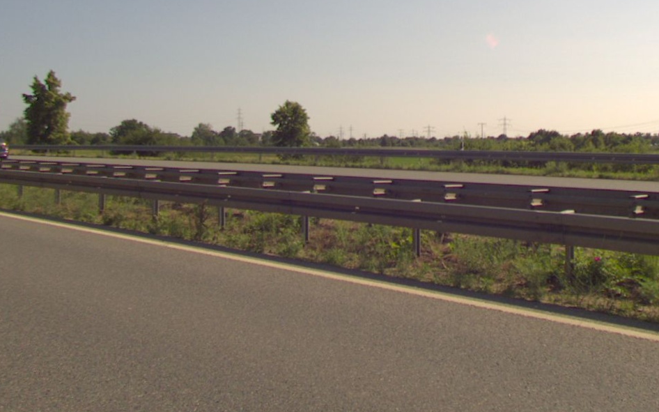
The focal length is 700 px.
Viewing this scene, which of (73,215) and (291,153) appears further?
(291,153)

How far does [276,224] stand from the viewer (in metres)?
10.7

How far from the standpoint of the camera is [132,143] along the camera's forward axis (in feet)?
160

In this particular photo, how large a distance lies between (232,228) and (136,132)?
39774mm

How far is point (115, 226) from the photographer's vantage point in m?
12.4

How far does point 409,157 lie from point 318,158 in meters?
5.27

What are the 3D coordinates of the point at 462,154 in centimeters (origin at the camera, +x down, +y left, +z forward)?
(-221, -593, 3051)

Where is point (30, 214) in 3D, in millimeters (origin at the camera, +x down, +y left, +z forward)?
(113, 5979, 14748)

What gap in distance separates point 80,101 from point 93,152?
16.2 meters

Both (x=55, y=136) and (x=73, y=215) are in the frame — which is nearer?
(x=73, y=215)

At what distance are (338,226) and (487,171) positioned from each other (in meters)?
15.6

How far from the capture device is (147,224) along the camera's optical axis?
40.6ft

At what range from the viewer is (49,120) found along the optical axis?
5972cm

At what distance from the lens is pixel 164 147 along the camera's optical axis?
4731 cm

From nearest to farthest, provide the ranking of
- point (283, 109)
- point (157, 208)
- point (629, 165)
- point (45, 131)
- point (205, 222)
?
point (205, 222) → point (157, 208) → point (629, 165) → point (283, 109) → point (45, 131)

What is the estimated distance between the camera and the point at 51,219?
13.8 meters

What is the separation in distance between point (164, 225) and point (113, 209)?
3.26m

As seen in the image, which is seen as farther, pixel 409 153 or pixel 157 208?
pixel 409 153

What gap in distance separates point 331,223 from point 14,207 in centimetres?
960

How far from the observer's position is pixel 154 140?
4788 cm

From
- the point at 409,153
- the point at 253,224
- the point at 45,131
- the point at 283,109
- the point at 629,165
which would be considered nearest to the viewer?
the point at 253,224

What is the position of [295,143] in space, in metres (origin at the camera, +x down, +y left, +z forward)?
(-3.41, 1.85, 38.70)

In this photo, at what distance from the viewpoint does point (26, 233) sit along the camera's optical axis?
11561 mm
